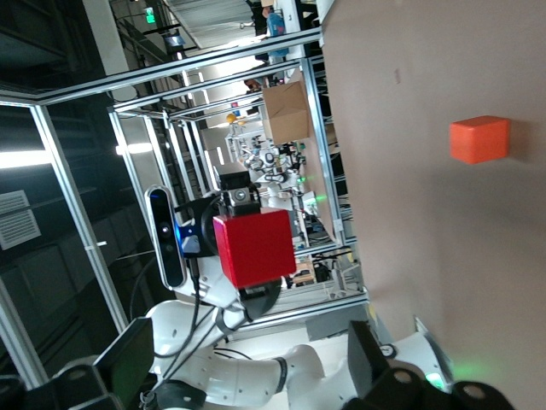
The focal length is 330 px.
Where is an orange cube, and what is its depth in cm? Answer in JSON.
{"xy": [479, 140], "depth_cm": 41.3}
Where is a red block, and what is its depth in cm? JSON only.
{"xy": [254, 241], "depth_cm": 27.7}
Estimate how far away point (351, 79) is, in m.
1.013
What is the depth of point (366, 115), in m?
0.945
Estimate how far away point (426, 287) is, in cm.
79.4
